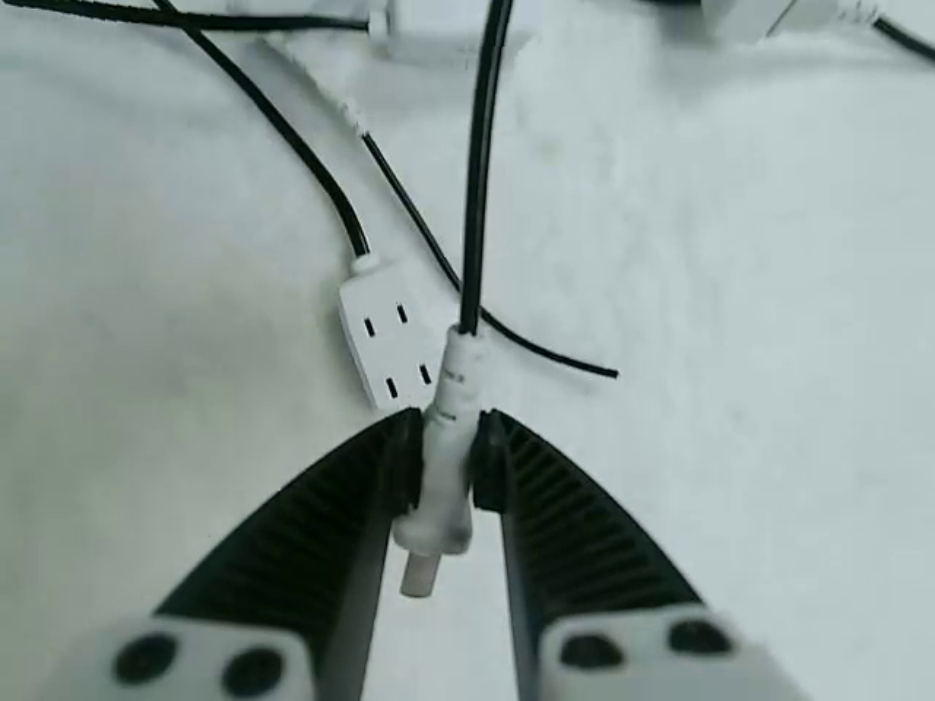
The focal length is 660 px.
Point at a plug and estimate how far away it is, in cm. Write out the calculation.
Pixel: (384, 329)
Edge pixels: (350, 346), (422, 321)
Size in the image = √((422 - 350)² + (346 - 321)²) = 76 px
Physical size ≈ 2.5 cm
Distance = focal length · physical size / size in the image = 660 · 2.5 / 76 = 21.7 cm
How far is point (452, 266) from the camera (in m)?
0.245
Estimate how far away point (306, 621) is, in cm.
8.2
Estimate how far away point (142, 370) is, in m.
0.243
